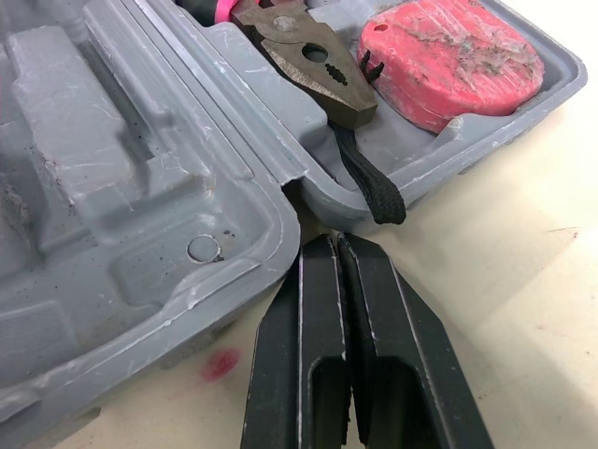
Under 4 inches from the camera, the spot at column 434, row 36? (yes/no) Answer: No
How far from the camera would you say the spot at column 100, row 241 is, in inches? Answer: 3.5
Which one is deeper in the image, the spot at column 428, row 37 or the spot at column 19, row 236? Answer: spot at column 428, row 37
